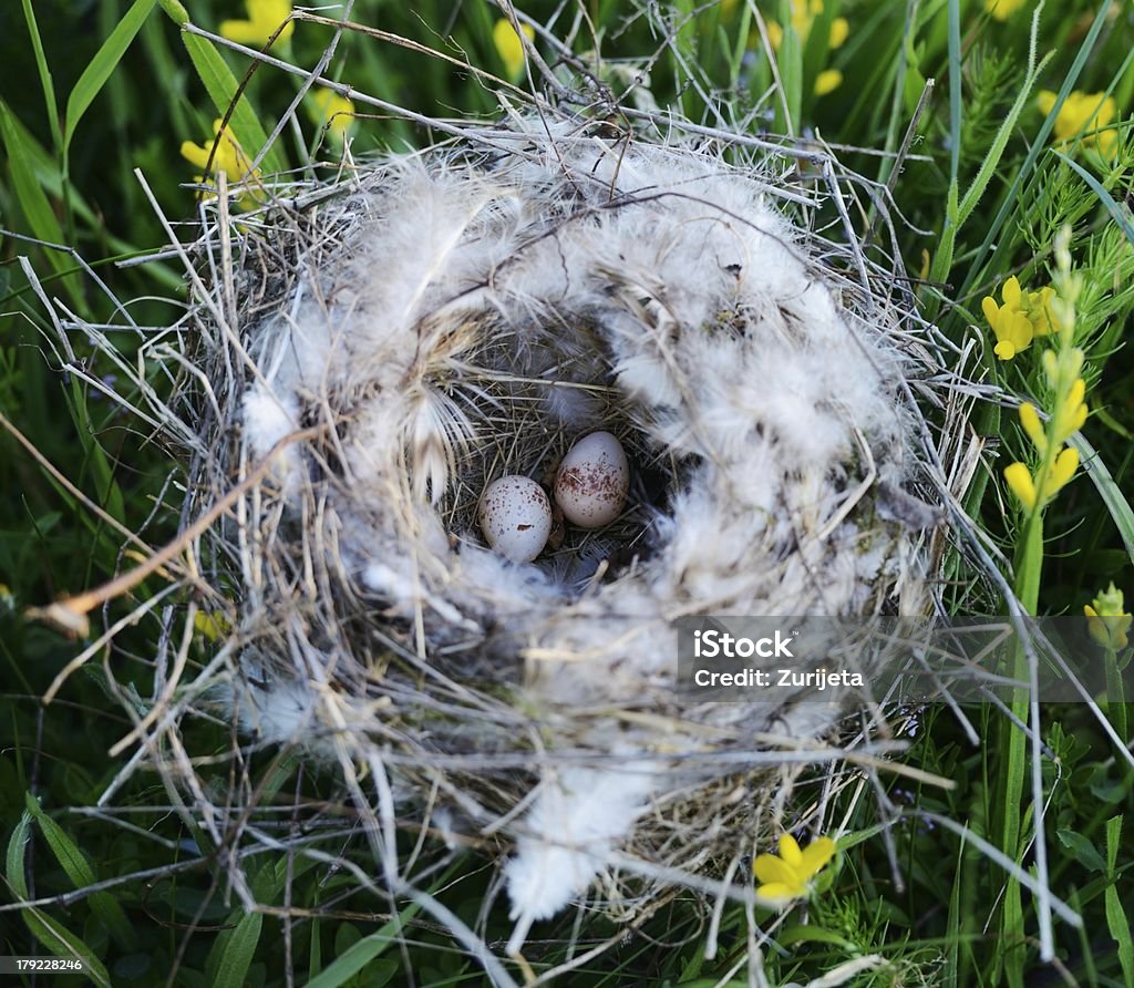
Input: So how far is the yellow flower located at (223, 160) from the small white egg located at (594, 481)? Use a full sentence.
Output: The small white egg located at (594, 481) lies at a distance from the yellow flower located at (223, 160) of about 94 mm.
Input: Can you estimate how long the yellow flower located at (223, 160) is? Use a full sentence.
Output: Taking its longest dimension, the yellow flower located at (223, 160) measures about 17 mm.
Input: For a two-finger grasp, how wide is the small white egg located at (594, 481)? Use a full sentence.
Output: The span of the small white egg located at (594, 481) from edge to edge is 13 mm.
